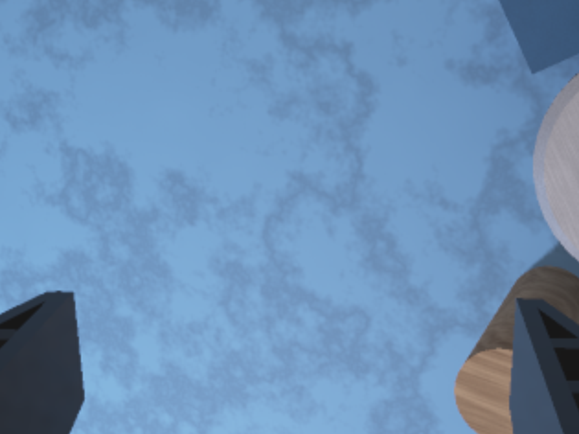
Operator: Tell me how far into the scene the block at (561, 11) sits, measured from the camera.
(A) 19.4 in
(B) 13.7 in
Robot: B
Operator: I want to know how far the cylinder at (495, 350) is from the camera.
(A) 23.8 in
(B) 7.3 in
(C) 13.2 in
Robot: C
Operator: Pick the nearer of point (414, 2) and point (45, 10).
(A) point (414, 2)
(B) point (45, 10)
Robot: A
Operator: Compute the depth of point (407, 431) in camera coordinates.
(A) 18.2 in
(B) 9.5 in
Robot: A
